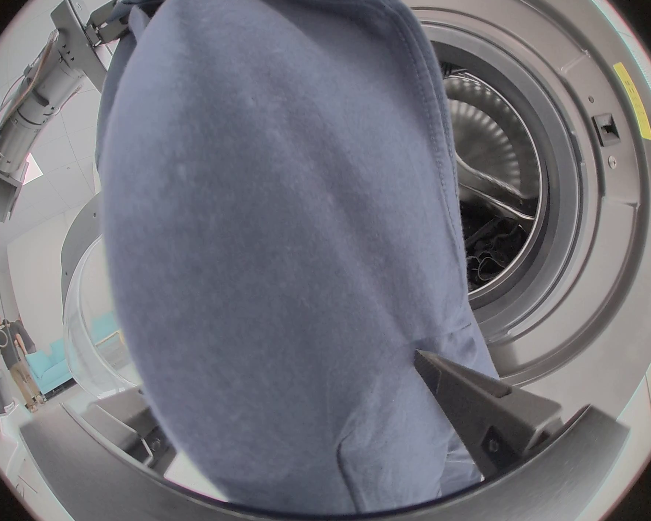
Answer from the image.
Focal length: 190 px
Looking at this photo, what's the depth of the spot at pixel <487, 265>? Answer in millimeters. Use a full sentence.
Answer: The distance between the camera and the spot at pixel <487, 265> comes out to 208 mm.
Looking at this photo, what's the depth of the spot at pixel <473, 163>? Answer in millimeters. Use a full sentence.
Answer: The distance between the camera and the spot at pixel <473, 163> comes out to 285 mm.
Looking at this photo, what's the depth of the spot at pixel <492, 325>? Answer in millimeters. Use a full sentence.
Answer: The distance between the camera and the spot at pixel <492, 325> comes out to 132 mm.
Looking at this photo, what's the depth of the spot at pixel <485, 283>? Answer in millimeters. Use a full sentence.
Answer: The distance between the camera and the spot at pixel <485, 283> comes out to 189 mm.
